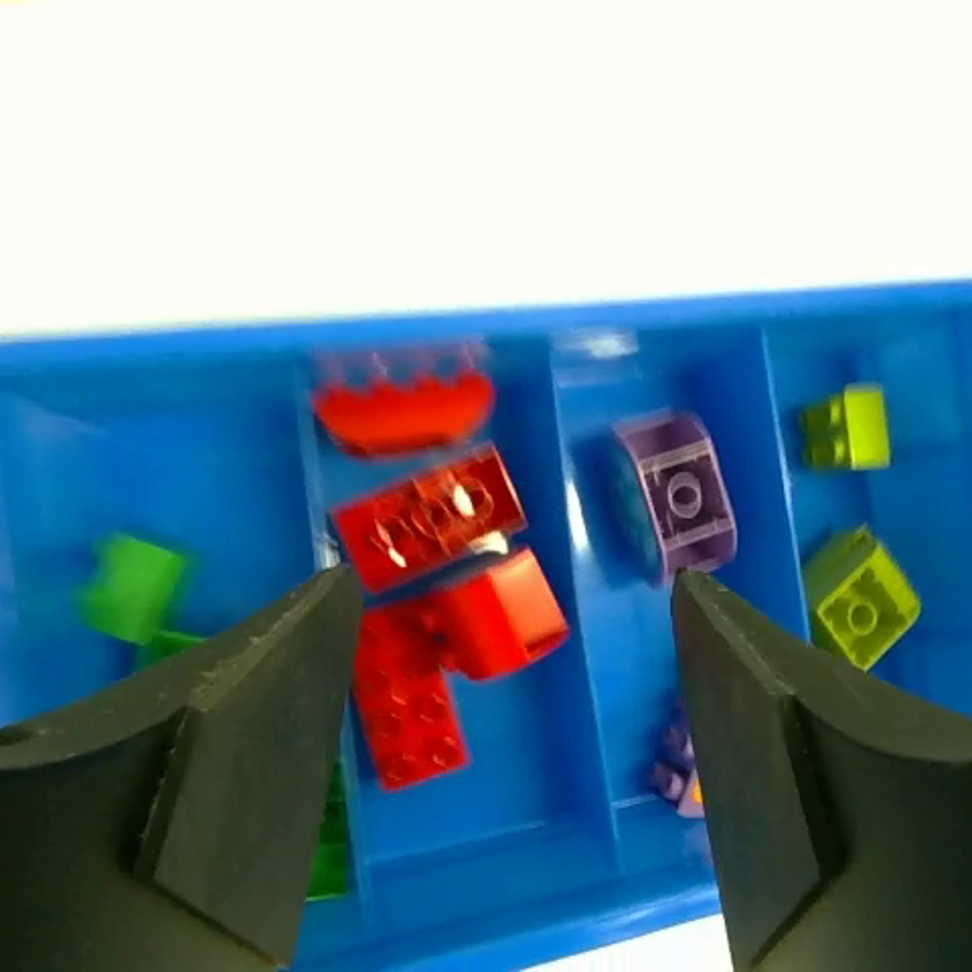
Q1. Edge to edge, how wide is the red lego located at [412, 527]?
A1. Close to 3 centimeters.

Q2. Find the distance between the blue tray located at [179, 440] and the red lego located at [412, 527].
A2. 9 centimeters or so.

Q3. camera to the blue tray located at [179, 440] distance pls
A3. Maybe 29 centimeters.

